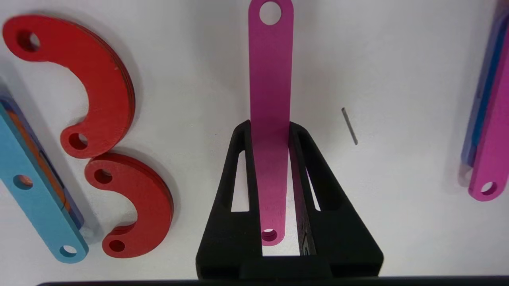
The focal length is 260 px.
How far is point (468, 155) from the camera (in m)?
0.157
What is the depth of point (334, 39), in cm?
12.9
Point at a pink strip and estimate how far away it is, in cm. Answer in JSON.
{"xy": [271, 99], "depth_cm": 11.4}
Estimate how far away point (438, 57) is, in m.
0.135
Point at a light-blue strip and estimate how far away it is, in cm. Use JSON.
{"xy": [35, 186], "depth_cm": 13.8}
